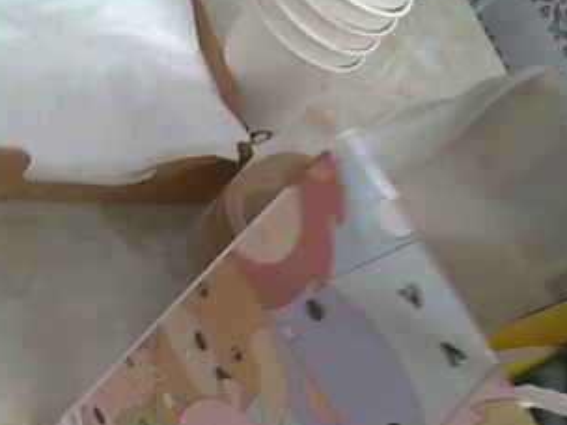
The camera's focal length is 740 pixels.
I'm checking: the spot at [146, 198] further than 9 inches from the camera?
yes

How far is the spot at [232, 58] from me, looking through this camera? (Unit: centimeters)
About 49 centimeters.

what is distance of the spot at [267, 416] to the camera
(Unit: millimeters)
Depth: 200 millimeters.

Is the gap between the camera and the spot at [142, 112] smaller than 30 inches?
yes

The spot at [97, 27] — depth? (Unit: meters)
Close to 0.47 meters.

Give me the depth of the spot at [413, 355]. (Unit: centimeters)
Roughly 16 centimeters from the viewpoint.

